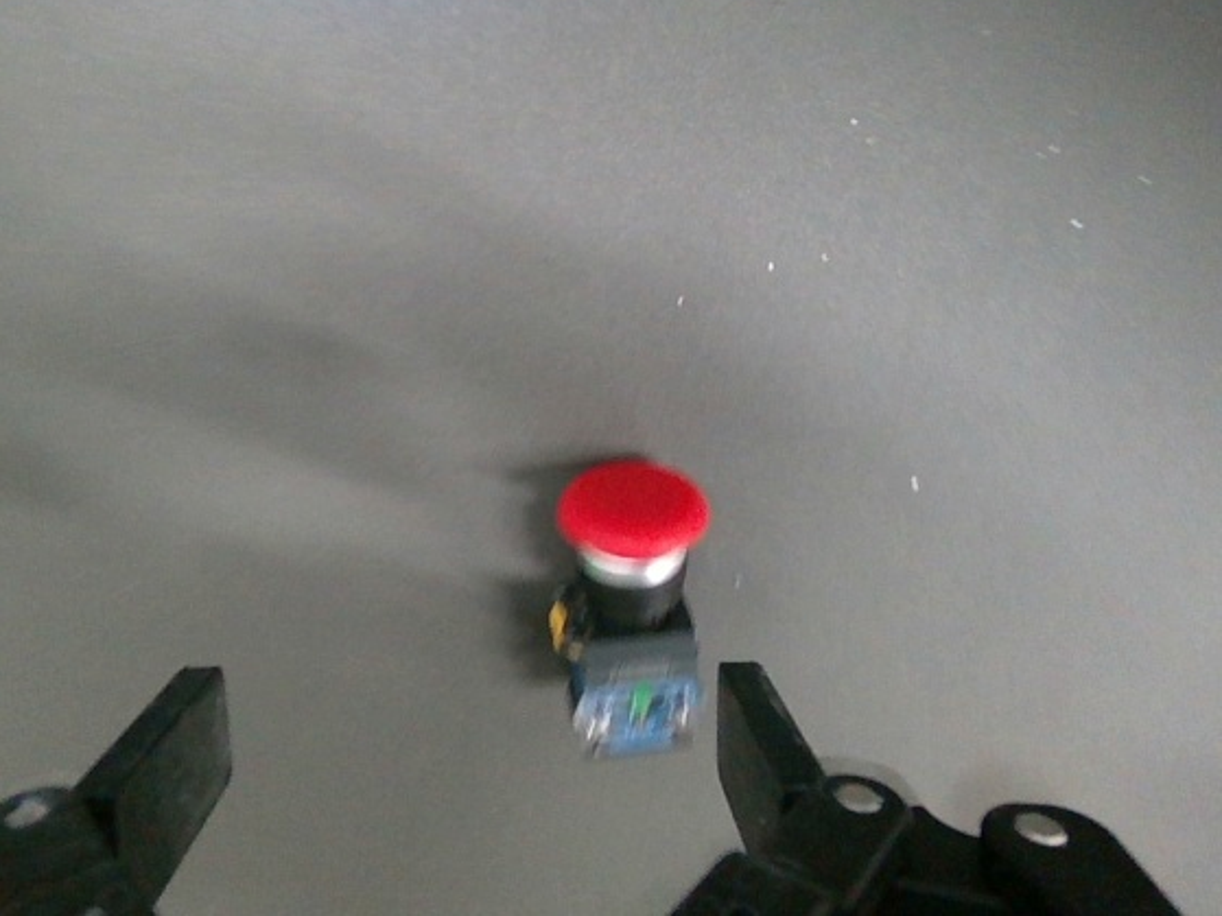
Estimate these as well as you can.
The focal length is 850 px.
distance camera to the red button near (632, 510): 21.6 centimetres
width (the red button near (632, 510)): 3.7 centimetres
